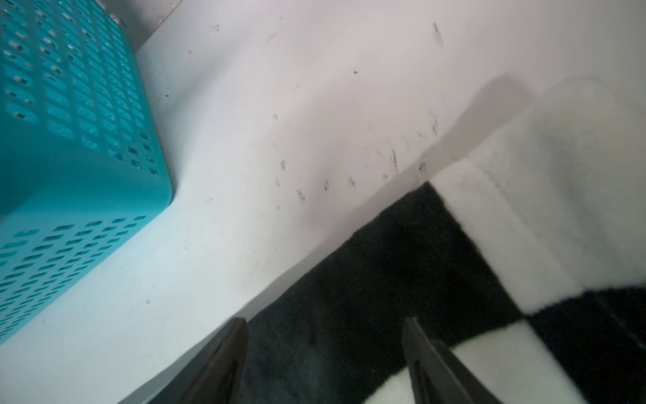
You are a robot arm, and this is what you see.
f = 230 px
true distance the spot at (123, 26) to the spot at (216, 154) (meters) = 0.197
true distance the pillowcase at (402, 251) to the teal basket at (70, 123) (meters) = 0.186
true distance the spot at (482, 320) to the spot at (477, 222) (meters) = 0.038
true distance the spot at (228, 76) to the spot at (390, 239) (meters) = 0.170
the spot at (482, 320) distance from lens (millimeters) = 95
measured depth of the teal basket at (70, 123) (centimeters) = 12.1
